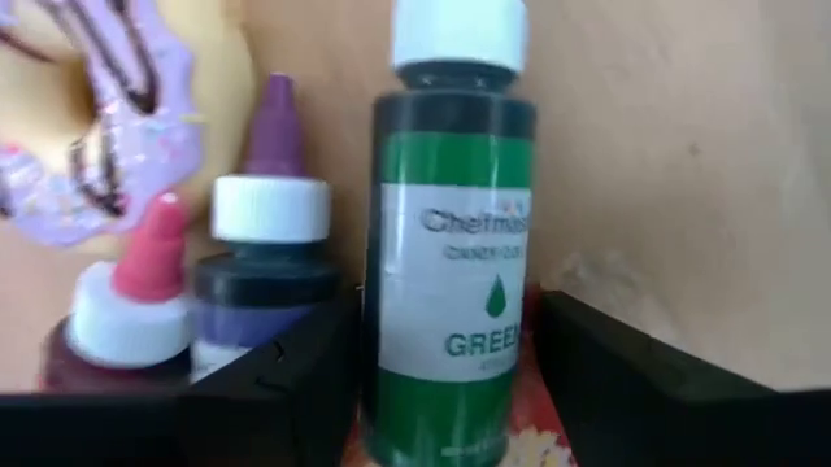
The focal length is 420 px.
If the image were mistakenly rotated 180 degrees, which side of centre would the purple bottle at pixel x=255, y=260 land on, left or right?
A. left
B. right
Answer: B.
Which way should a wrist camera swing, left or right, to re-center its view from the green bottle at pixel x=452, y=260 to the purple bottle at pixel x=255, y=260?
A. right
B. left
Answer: B.
